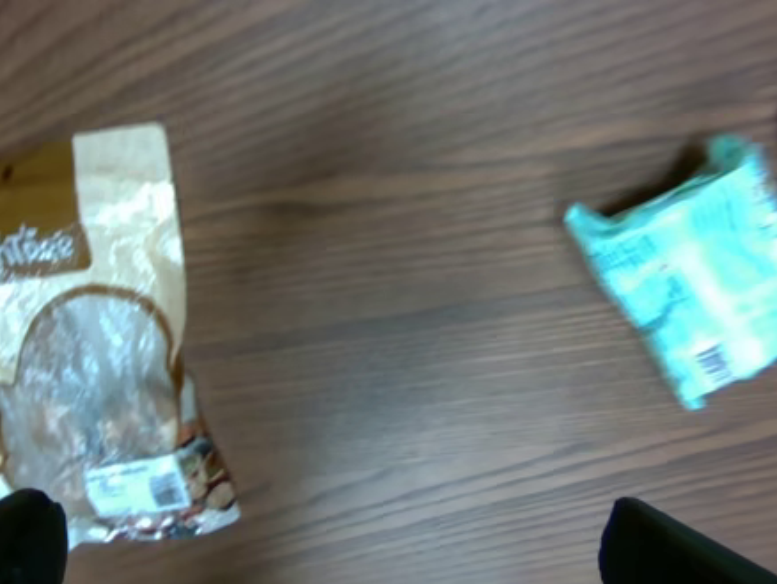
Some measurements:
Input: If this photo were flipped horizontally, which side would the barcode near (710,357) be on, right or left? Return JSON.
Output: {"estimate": "left"}
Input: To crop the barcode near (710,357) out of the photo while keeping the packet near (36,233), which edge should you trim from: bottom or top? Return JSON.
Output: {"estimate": "bottom"}
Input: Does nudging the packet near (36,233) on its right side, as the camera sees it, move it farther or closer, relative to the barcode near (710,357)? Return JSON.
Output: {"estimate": "farther"}
